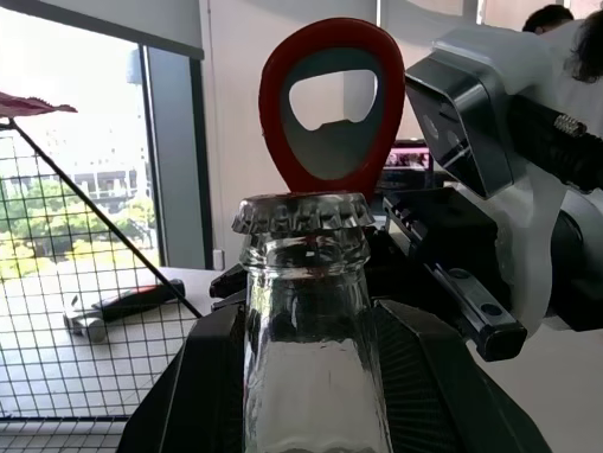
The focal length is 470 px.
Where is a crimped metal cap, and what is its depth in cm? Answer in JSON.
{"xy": [284, 212], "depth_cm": 9.0}
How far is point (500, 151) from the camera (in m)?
0.14
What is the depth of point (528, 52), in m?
0.13
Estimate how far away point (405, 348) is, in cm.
8.2
